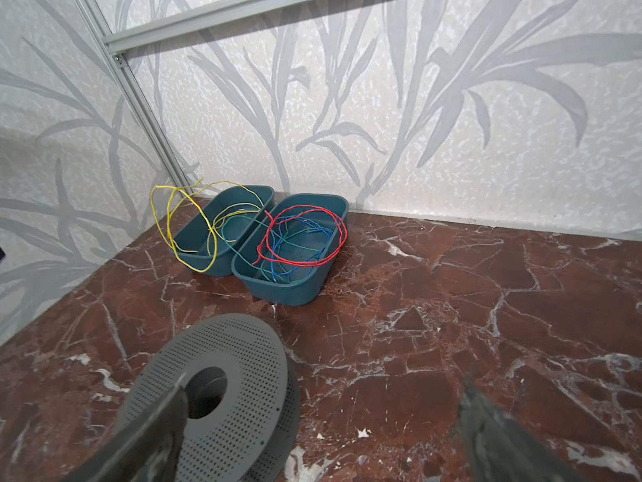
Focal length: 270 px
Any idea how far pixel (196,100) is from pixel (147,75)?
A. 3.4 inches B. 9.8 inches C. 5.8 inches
C
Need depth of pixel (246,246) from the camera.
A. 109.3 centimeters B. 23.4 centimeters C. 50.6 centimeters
C
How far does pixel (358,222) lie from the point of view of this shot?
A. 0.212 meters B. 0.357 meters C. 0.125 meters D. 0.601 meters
D
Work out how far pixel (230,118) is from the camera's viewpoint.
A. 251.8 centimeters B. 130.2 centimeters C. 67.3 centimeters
C
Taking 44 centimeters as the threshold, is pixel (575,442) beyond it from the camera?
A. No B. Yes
A
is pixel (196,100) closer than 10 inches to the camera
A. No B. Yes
A
